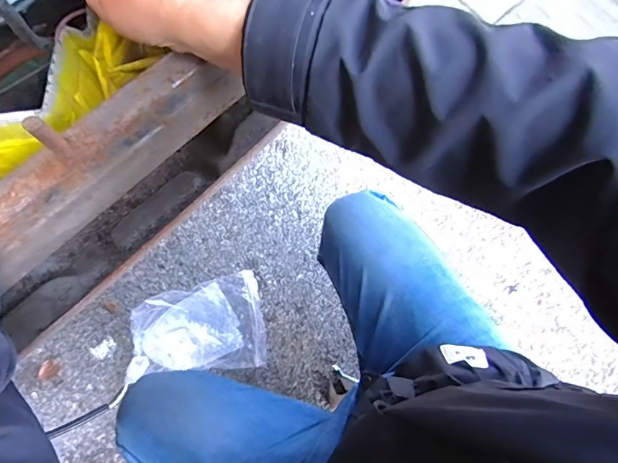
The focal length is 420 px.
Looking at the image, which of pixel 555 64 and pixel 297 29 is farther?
pixel 297 29

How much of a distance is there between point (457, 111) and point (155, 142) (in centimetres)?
21.5

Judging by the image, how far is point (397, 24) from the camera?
0.217 meters

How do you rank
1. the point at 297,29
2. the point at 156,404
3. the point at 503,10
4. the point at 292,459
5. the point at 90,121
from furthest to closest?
the point at 503,10, the point at 156,404, the point at 292,459, the point at 90,121, the point at 297,29

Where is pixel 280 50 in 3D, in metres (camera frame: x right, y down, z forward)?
(-0.015, -0.100, 0.232)

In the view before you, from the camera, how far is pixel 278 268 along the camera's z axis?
2.943ft

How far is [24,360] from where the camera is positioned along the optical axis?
0.829 m

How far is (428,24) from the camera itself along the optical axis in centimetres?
22.3

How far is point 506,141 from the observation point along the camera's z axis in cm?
21.7

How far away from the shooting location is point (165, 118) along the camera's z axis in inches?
11.95

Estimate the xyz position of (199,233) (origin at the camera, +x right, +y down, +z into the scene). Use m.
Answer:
(-0.237, 0.004, 0.908)

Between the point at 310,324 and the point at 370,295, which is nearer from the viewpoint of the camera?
the point at 370,295

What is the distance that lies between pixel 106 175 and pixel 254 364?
0.615 metres

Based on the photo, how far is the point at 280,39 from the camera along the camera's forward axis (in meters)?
0.229

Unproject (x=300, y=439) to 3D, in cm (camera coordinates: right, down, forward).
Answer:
(-1.1, 27.4, 55.2)

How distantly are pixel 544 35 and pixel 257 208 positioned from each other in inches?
29.79

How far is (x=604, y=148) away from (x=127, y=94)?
11.08 inches

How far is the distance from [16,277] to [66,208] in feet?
0.219

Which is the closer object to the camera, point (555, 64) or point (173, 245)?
point (555, 64)

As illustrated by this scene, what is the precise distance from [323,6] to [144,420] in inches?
22.37

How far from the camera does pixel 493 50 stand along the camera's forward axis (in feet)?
0.688

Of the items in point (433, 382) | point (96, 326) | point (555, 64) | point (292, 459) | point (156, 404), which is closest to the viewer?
point (555, 64)

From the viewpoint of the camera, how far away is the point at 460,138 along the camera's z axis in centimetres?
22.8
